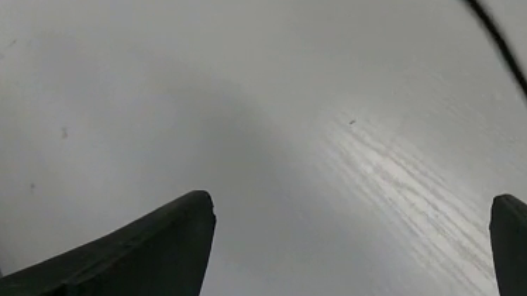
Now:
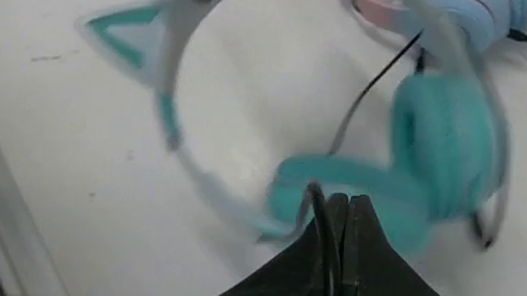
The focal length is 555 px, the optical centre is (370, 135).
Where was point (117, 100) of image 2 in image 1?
[51, 78]
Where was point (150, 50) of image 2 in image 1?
out of view
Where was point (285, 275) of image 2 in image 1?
on the gripper
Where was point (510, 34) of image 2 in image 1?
out of view
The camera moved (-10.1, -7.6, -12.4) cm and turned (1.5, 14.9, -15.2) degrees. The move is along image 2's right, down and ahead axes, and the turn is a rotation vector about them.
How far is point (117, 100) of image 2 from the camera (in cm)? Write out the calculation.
Match in image 1: (51, 78)
Lens distortion: small
With the camera's turn undone = (51, 78) rotated by (-1.5, -14.9, 15.2) degrees = (-144, -38)
Parallax in x = -144 - 117 = -261 px
Pixels from centre = -144 - 370 = -514 px
Depth = (focal length * move right - pixels from centre * move ahead) / parallax = (555 * (-10.1) - (-514) * (-12.4)) / (-261) = (-5605.5 - 6373.6) / (-261) = -11979.1 / (-261) = 45.9 cm
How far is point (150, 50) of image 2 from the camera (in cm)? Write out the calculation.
Match in image 1: out of view, so can't triangulate
Estimated depth ~ 28.4 cm
